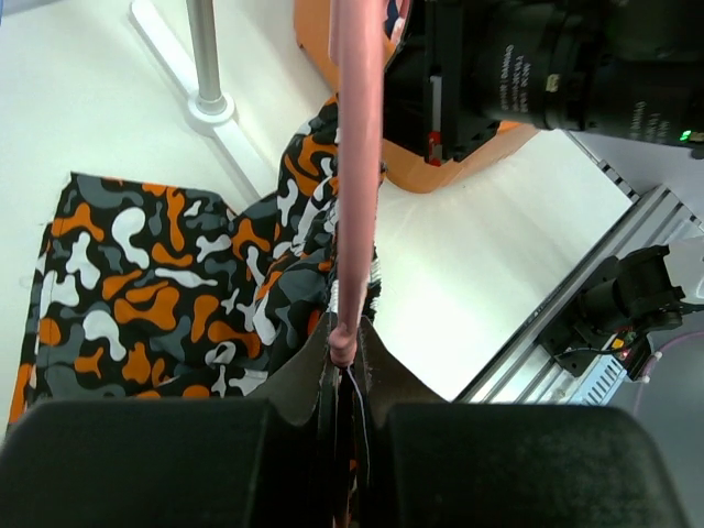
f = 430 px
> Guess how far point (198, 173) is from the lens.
20 in, roughly.
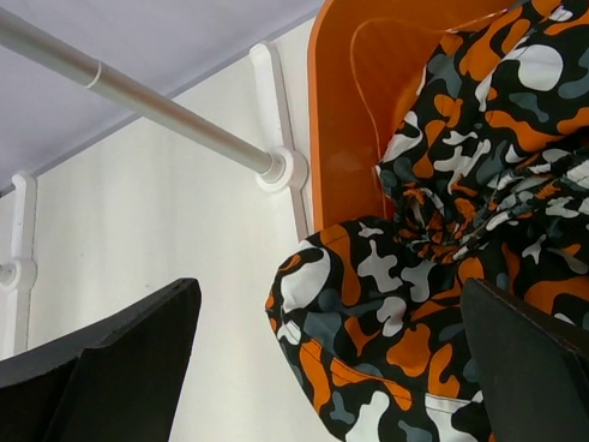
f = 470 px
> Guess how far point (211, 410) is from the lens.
22 in, roughly.
